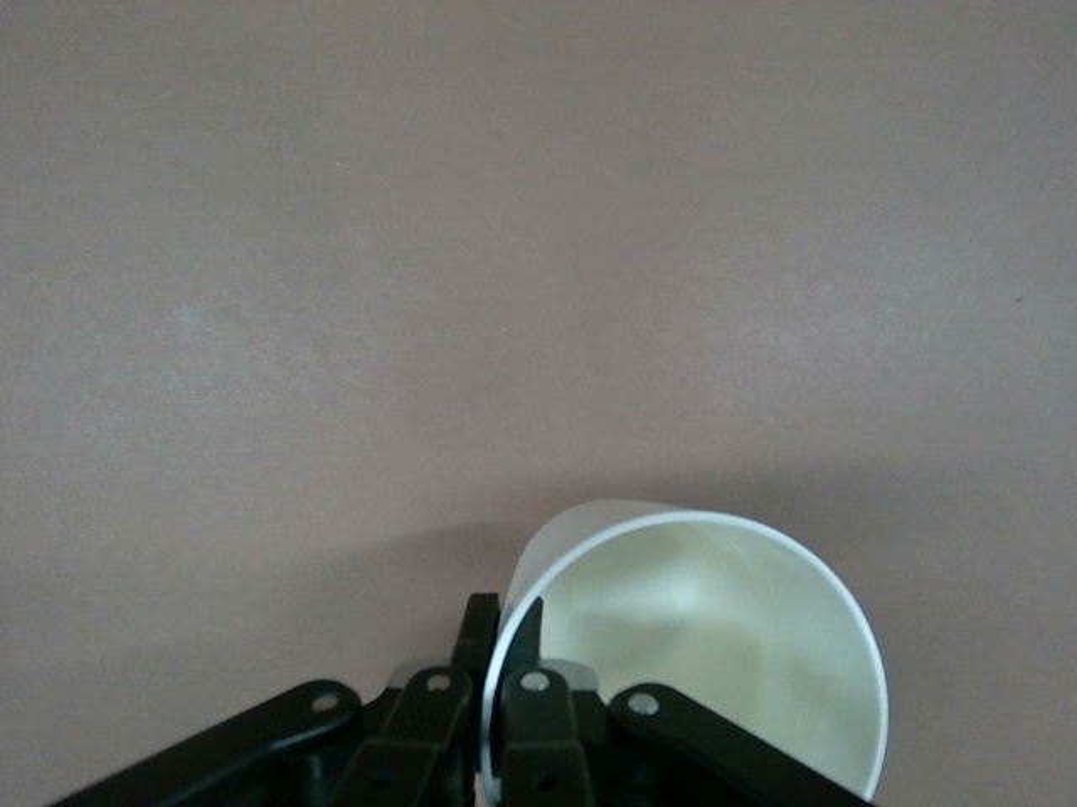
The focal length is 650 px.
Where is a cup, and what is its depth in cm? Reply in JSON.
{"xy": [694, 601], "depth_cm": 18.9}
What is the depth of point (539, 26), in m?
0.26
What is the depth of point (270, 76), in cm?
24.8
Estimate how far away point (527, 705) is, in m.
0.11
